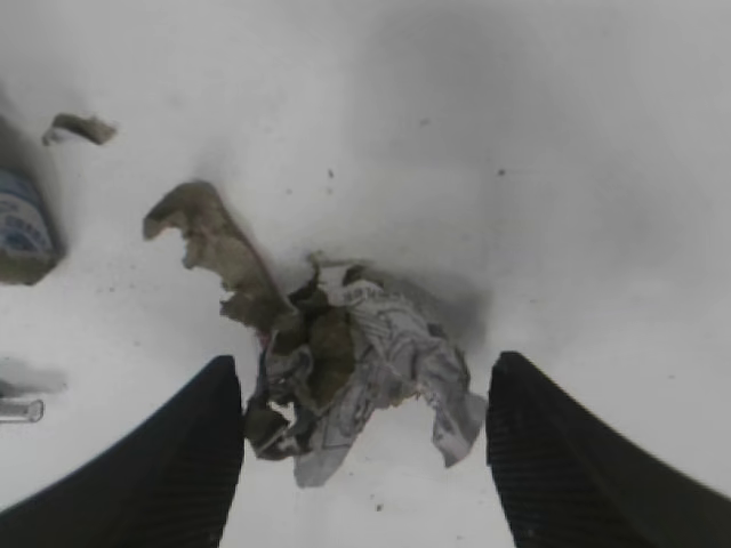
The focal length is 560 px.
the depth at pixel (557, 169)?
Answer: Its depth is about 4.4 inches.
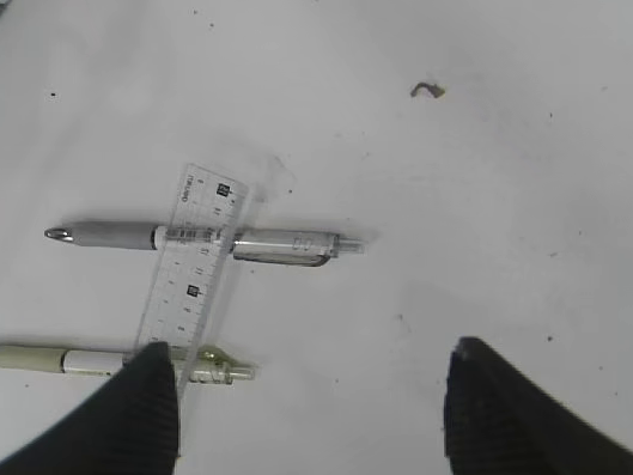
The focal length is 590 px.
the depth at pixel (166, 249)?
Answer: Its depth is about 10.5 inches.
